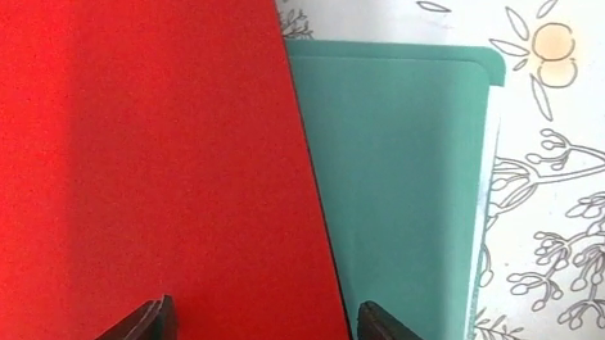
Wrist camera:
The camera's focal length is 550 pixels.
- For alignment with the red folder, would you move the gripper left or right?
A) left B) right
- A
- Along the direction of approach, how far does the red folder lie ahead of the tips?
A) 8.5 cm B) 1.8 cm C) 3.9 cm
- C
